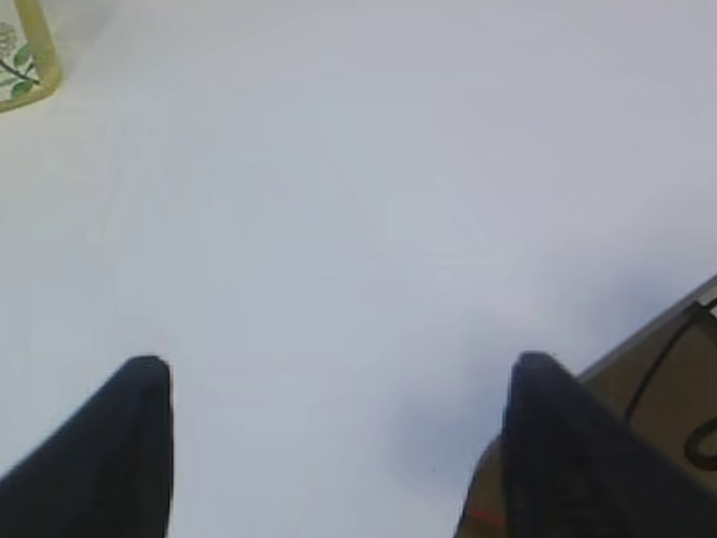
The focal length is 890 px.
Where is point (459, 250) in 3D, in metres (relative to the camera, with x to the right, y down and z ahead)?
(0.048, -0.009, 0.422)

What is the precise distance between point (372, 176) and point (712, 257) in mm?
163

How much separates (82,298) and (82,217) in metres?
0.05

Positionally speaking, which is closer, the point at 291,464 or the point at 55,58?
the point at 291,464

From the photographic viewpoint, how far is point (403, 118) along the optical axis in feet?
1.53

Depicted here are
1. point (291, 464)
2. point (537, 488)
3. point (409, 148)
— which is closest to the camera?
point (537, 488)

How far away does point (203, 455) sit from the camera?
0.37m

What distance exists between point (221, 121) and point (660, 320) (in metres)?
0.24

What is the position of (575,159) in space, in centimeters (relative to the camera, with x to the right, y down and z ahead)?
(11.0, -5.6, 45.2)

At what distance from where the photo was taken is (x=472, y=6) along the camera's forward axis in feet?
1.69

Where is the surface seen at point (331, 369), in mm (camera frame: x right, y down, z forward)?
(-12, 43, 388)

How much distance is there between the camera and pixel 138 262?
1.362 ft

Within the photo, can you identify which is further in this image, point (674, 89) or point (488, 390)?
point (674, 89)

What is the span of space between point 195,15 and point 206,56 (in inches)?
1.47

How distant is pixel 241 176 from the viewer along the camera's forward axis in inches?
17.48

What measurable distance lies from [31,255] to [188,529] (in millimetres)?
153

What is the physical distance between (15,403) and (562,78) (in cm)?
32.0

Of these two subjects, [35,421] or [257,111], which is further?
[257,111]

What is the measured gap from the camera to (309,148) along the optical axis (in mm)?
454

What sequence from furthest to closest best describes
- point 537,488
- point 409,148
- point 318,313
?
point 409,148, point 318,313, point 537,488

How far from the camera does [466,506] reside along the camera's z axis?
36.1cm

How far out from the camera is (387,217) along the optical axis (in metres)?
0.43

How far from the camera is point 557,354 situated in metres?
0.39
